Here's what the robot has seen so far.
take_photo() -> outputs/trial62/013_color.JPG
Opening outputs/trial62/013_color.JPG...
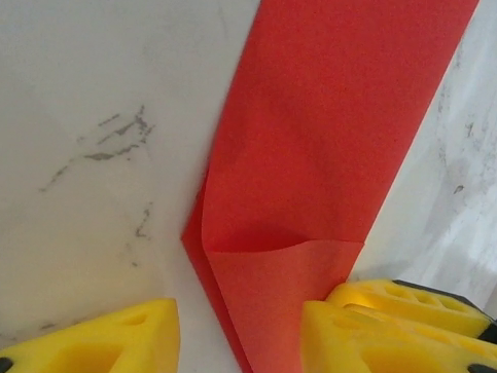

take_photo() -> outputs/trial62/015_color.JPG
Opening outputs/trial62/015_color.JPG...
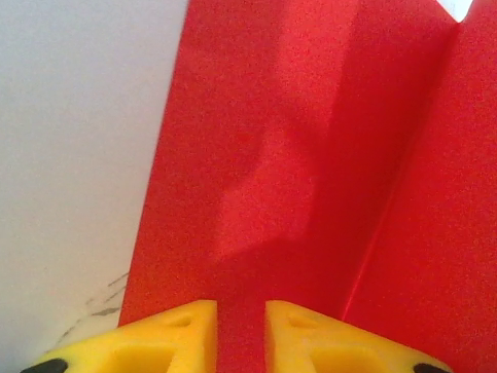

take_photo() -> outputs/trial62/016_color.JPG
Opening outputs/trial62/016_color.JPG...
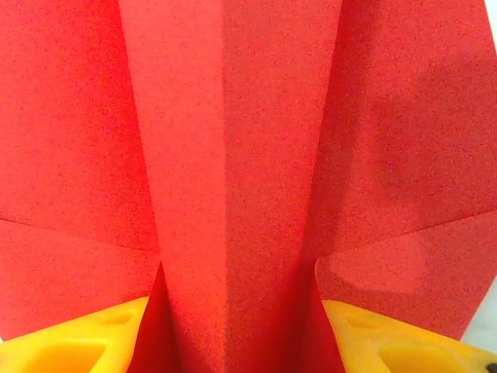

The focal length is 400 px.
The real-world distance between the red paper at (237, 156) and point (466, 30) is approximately 2.2 inches.
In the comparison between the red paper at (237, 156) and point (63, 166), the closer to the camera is the red paper at (237, 156).
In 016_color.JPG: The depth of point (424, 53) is 3.2 inches.
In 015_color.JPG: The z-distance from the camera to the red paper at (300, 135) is 3.4 inches.
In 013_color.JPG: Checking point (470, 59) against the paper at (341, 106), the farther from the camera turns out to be point (470, 59).
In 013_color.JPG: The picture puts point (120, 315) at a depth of 3.1 inches.
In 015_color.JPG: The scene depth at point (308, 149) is 3.5 inches.
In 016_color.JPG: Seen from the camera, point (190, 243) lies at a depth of 2.6 inches.
